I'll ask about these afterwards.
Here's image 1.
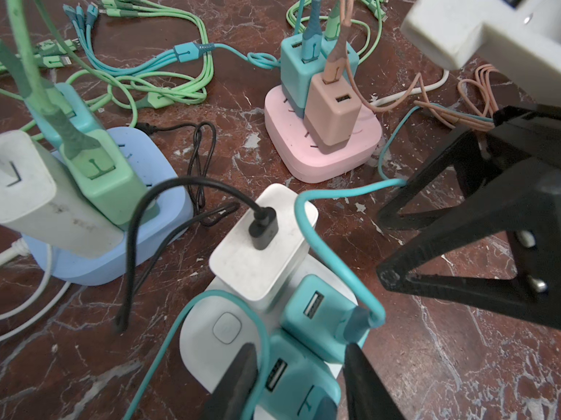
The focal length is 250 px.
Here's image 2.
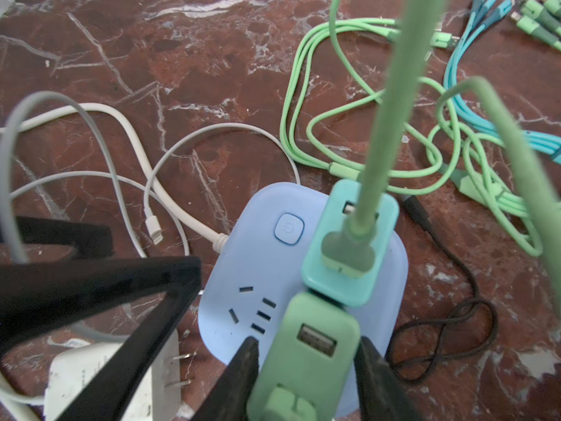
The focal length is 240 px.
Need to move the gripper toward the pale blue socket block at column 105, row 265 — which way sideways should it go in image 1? Left.
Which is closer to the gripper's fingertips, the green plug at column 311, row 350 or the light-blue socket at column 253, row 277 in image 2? The green plug.
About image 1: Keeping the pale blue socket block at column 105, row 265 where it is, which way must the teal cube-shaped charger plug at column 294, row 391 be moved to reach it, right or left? Left.
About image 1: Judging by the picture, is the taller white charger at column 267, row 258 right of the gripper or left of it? Left.
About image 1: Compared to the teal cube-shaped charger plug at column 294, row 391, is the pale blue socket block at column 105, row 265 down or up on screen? Up.
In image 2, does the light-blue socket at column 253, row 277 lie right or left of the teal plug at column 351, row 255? Left.
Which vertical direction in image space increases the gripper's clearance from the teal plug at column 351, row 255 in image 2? Down.
